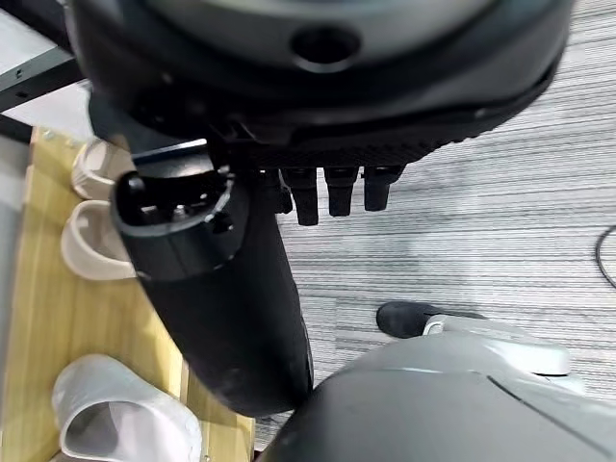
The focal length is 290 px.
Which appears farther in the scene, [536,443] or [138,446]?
[138,446]

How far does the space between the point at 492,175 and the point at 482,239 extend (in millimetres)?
120

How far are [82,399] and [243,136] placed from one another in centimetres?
41.8

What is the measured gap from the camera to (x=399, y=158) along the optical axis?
0.239ft

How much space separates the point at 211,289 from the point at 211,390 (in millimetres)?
44

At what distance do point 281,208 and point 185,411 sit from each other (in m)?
0.358

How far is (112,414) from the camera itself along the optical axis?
1.169ft

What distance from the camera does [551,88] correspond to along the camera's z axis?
1.740 feet

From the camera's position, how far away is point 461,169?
550 mm

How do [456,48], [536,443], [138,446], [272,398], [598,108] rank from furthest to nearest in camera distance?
[598,108] → [138,446] → [272,398] → [536,443] → [456,48]

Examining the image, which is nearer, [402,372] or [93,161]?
[402,372]

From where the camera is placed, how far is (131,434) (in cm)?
34.1

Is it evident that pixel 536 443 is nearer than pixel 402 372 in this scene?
Yes

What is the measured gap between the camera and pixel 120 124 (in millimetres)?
61

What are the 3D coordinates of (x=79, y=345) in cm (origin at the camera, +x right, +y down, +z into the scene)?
(-32.3, 15.0, 41.0)

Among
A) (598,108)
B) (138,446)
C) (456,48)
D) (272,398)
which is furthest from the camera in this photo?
(598,108)

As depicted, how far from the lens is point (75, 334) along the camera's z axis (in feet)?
1.360

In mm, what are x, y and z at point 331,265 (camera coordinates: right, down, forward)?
(49, 53, 595)

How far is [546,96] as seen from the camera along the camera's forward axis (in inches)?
20.88

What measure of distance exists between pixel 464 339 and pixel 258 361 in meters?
0.147

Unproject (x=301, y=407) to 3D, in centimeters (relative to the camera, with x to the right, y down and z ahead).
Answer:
(-0.2, 5.6, 9.7)

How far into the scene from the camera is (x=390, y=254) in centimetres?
56.3
